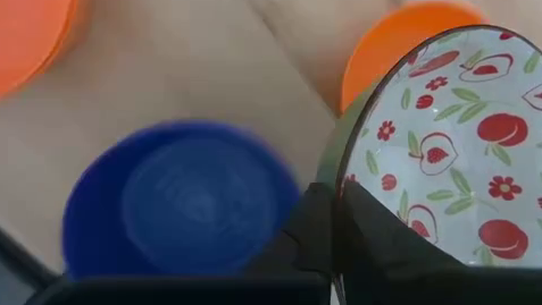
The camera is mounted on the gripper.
At which pixel can you see a blue bowl, and how far away, in centimetres?
[180, 213], 23 cm

I'd like the distance from the camera to the white red-patterned mini bowl @ [469, 144]. A rough figure will do.
around 15 cm

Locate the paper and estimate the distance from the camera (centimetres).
I don't see any paper in this image.

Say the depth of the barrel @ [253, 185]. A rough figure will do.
I don't see any barrel in this image.

